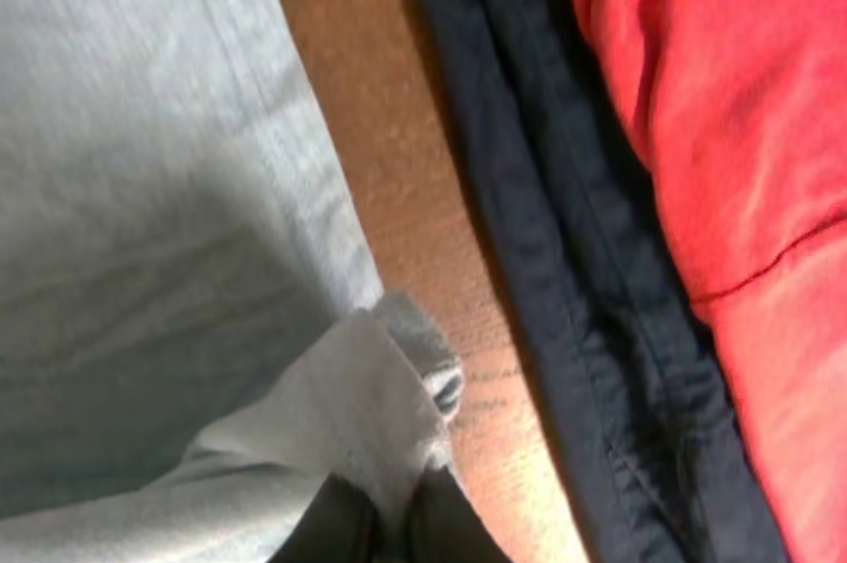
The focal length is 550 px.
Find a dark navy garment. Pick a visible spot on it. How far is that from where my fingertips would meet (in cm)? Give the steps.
Where the fingertips would meet: at (387, 463), depth ≈ 9.5 cm
Dark navy garment: at (667, 497), depth ≈ 18.5 cm
Ahead = object depth - fingertip depth = 18.5 - 9.5 = 9.0 cm
Right of the fingertips ≈ 9.5 cm
Down from the fingertips ≈ 4.5 cm
Straight-line distance = √(ahead² + right² + down²) = √(9.0² + 9.5² + 4.5²) = 13.8 cm
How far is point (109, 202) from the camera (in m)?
0.165
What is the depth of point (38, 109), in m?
0.159
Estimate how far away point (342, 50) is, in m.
0.170
